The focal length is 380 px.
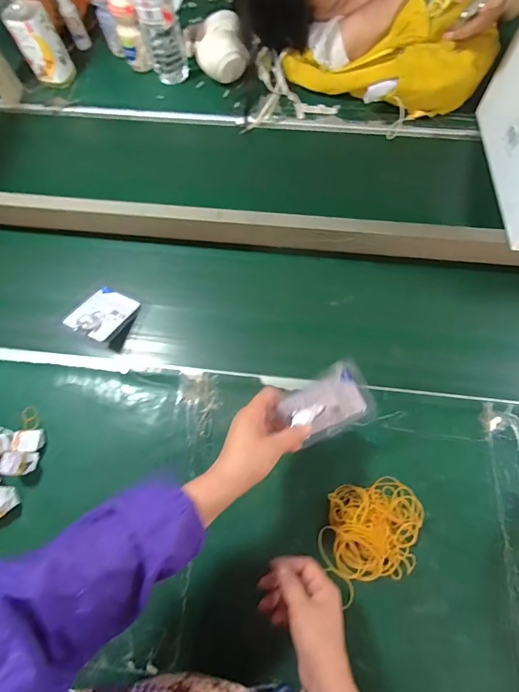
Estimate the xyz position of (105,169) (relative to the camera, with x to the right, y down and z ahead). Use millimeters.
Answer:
(-331, -384, 832)

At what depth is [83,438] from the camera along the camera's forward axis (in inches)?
22.38

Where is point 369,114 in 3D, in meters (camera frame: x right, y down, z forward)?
(0.222, -0.466, 0.748)

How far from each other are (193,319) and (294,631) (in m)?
0.461

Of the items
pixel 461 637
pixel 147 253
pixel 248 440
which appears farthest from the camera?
pixel 147 253

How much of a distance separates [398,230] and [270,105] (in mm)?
408

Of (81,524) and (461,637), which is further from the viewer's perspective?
(461,637)

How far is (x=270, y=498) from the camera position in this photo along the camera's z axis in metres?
0.532

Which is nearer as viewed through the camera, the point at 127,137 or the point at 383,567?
the point at 383,567

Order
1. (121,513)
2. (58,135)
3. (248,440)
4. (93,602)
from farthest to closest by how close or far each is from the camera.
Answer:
(58,135) → (248,440) → (121,513) → (93,602)

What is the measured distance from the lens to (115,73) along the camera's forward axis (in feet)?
2.701

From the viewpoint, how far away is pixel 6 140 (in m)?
0.790

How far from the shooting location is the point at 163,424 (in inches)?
22.31

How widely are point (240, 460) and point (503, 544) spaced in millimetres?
371

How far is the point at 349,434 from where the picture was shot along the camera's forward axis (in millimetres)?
545

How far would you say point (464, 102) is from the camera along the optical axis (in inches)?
28.37

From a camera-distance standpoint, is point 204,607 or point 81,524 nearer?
point 81,524

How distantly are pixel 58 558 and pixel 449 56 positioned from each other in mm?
882

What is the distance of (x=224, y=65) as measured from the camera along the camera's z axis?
720mm

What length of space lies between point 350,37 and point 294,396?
694 millimetres

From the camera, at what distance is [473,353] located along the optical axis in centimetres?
57.8

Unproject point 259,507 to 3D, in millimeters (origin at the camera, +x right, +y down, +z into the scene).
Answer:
(1, 221, 531)

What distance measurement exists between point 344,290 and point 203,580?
0.454 m
